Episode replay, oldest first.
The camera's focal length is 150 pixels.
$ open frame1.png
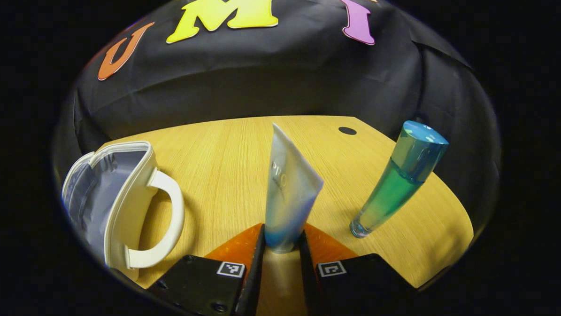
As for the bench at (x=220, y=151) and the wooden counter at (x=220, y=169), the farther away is the bench.
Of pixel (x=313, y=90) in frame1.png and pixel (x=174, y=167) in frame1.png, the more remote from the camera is pixel (x=313, y=90) in frame1.png.
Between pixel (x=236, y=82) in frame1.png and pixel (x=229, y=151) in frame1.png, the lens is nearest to pixel (x=229, y=151) in frame1.png.
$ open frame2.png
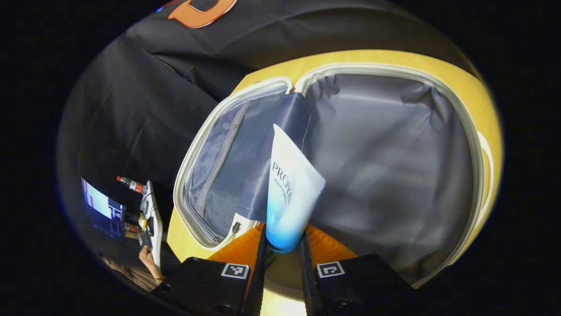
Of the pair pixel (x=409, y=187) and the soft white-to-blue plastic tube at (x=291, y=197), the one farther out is pixel (x=409, y=187).
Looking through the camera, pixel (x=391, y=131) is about 15 centimetres away.
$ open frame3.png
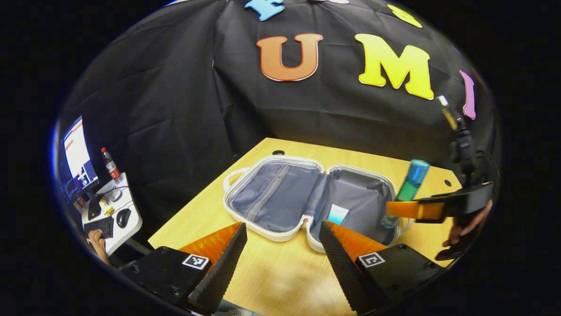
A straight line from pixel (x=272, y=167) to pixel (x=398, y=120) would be 55 centimetres long.
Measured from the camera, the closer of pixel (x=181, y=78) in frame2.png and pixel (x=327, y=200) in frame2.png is pixel (x=327, y=200) in frame2.png.
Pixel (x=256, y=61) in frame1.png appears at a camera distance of 32 centimetres.
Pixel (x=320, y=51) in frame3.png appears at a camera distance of 44 centimetres.
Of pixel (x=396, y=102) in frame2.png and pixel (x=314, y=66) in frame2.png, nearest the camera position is pixel (x=396, y=102) in frame2.png.
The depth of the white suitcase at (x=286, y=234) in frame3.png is 26 centimetres.
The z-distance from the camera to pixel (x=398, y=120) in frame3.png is 45 centimetres.
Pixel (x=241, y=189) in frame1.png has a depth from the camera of 20 centimetres.
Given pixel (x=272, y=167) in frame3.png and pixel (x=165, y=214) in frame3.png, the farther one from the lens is pixel (x=165, y=214) in frame3.png.
